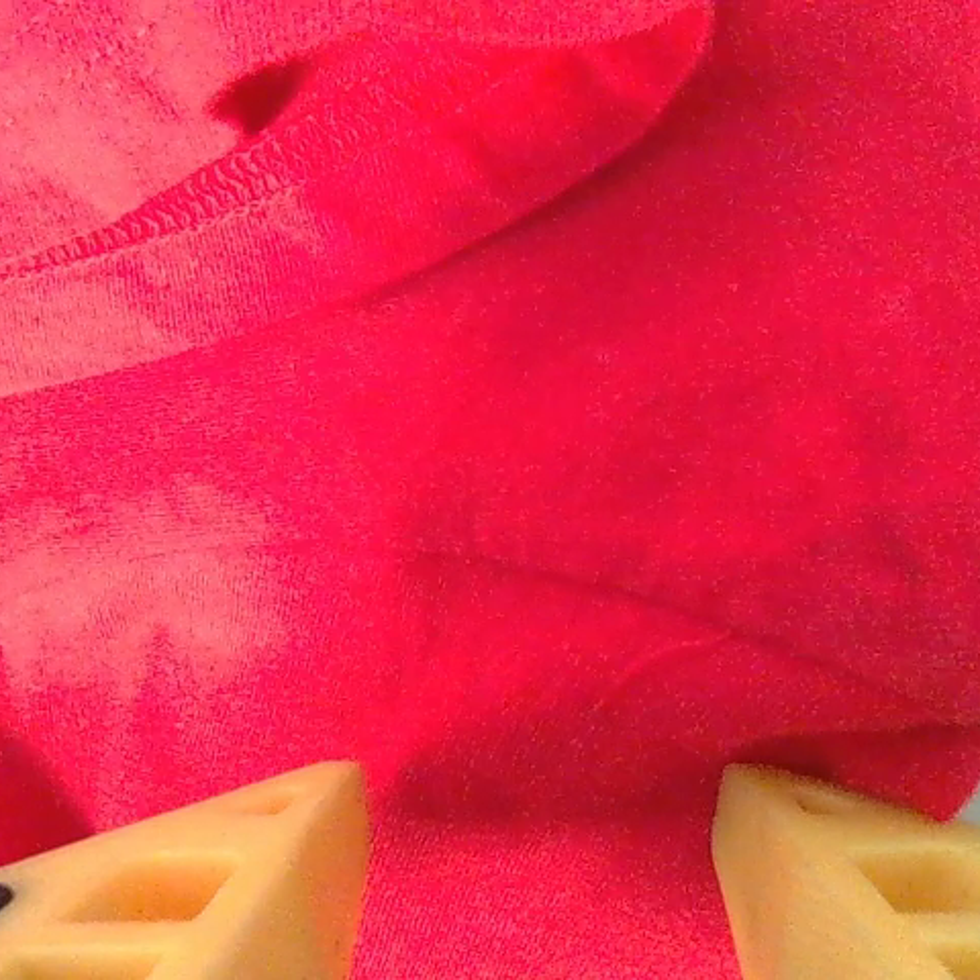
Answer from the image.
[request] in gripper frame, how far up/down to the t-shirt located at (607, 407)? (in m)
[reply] 0.043 meters up
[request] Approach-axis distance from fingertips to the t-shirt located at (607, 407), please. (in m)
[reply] 0.014 meters
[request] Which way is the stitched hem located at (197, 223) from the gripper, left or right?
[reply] left
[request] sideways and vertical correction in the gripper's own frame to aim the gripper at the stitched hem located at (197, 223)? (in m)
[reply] 0.041 meters left, then 0.061 meters up
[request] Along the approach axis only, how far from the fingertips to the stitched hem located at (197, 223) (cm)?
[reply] 2.8 centimeters
